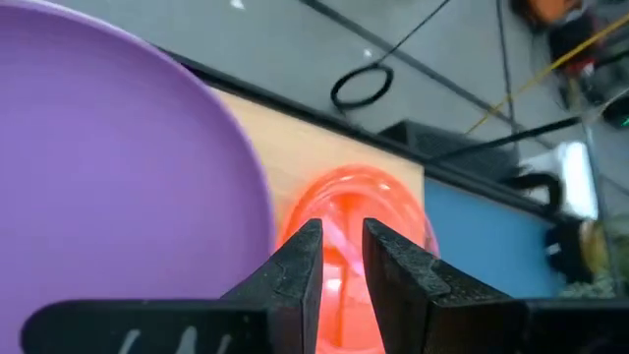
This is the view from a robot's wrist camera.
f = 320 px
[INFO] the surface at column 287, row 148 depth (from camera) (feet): 0.8
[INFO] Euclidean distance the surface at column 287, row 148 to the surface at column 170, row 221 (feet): 0.3
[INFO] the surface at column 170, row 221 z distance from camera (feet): 0.6
